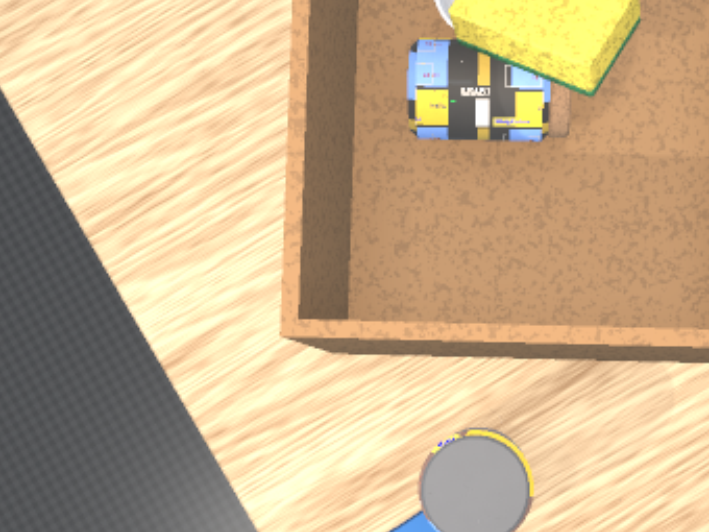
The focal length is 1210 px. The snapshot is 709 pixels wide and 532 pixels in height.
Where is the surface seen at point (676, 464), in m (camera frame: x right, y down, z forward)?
(0.235, 0.145, 0.861)

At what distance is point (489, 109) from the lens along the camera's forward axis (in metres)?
0.840

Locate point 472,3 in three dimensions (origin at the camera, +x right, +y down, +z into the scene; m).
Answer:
(0.080, -0.176, 0.818)

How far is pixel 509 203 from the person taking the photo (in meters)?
0.895

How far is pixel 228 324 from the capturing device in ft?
2.995

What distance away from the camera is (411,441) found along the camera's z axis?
887 mm

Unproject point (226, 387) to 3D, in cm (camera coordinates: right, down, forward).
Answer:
(-9.4, 9.0, 90.8)

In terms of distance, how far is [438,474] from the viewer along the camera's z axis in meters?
0.748

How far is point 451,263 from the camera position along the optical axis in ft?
2.937

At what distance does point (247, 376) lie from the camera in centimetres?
90.7

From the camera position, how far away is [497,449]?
29.36 inches

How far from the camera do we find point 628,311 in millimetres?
875

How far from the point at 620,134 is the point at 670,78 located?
57 mm
